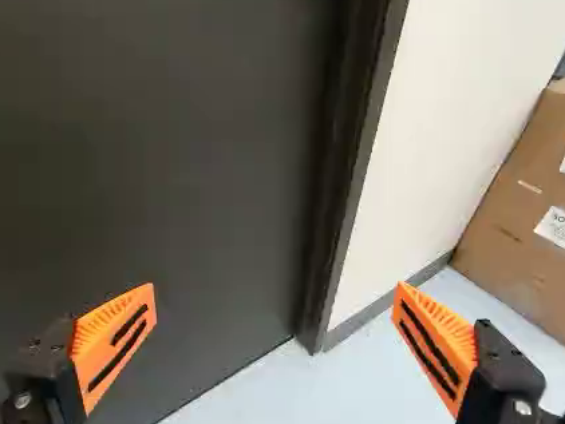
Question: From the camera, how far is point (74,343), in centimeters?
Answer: about 12.1 centimeters

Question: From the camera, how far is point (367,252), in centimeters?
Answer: about 82.7 centimeters

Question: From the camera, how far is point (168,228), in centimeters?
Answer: about 52.6 centimeters

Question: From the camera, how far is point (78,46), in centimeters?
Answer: about 32.3 centimeters

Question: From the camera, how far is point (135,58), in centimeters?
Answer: about 35.8 centimeters

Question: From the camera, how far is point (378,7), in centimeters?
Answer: about 42.8 centimeters

